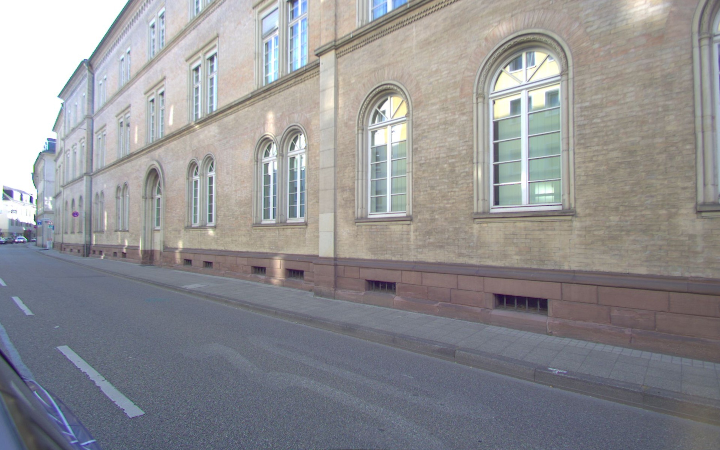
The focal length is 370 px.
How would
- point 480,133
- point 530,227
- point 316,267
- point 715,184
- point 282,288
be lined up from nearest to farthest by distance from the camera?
1. point 715,184
2. point 530,227
3. point 480,133
4. point 316,267
5. point 282,288

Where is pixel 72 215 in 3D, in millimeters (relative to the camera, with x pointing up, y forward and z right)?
(544, 26684, -20143)

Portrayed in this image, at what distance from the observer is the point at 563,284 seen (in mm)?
5422

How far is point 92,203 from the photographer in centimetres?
2727

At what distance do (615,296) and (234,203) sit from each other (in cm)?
1109

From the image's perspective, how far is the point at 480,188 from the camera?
6.39 m

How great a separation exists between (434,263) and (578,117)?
3.23 metres

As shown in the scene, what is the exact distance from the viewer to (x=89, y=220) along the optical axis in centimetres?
2746

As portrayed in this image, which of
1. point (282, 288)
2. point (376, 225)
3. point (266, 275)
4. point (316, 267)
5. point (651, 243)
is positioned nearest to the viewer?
point (651, 243)

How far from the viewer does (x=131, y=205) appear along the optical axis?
2100cm

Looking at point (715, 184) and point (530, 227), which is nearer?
point (715, 184)

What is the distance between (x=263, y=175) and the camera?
1209cm

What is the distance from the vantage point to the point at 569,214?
5.45m

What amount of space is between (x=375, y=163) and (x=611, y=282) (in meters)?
4.96

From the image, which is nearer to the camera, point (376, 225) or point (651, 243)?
point (651, 243)

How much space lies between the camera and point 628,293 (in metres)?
4.90

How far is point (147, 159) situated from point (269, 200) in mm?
10641

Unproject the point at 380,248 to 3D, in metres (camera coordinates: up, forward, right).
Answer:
(-0.51, 7.88, 0.55)

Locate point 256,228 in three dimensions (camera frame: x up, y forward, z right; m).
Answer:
(-0.16, 11.81, -3.08)

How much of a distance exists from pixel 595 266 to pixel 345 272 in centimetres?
488

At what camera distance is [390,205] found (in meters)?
8.02

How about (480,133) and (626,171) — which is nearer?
(626,171)

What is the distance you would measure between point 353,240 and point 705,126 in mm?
6000
